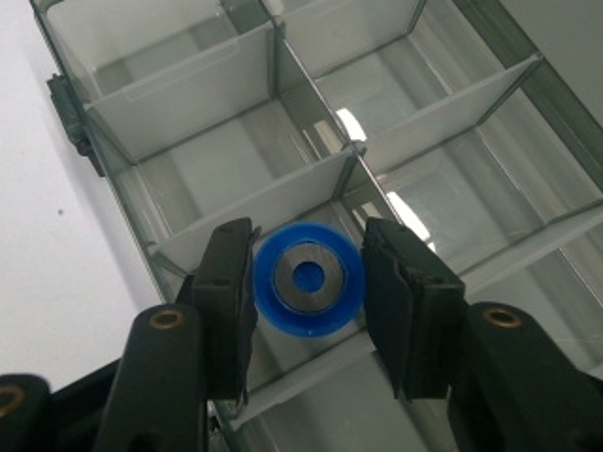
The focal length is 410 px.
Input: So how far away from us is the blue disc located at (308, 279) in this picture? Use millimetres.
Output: That's 89 mm.
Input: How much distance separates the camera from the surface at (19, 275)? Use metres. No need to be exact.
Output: I'd estimate 0.14 m.
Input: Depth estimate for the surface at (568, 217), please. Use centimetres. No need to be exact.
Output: The depth is 14 cm.
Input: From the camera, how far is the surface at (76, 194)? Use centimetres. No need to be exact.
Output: That's 15 cm.
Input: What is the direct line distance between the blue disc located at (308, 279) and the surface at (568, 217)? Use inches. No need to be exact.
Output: About 4 in, straight-line.
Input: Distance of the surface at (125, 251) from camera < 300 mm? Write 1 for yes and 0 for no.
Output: 1
